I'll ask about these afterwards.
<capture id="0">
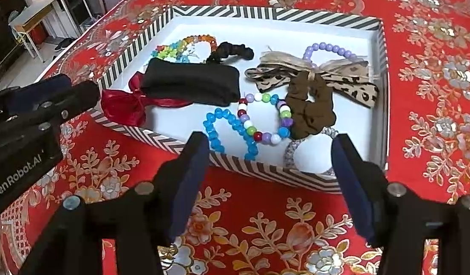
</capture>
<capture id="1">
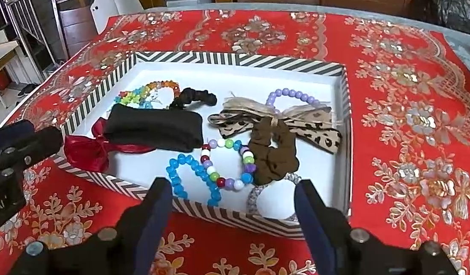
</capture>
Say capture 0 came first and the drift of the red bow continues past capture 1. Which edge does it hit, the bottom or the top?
The bottom.

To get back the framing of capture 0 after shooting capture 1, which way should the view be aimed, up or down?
Down.

